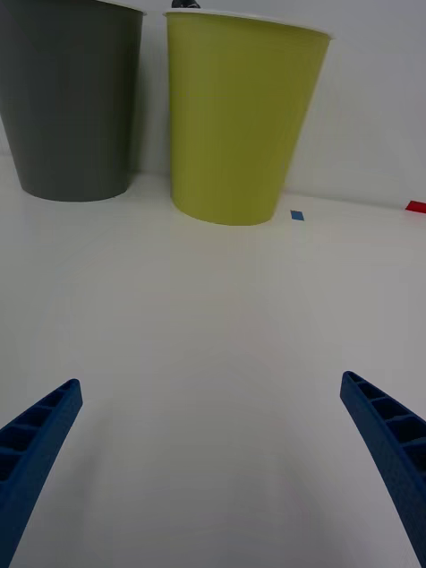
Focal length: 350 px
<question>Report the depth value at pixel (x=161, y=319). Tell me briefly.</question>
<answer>It's about 29.8 cm away.</answer>
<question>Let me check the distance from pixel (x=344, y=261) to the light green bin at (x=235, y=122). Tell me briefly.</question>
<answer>Approximately 21.1 cm.</answer>
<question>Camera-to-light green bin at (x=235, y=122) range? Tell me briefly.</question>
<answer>Looks like 40.1 cm.</answer>
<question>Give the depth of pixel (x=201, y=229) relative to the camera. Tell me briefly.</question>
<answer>Its depth is about 45.9 cm.</answer>
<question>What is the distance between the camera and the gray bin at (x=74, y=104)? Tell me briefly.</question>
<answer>About 41.2 cm from the camera.</answer>
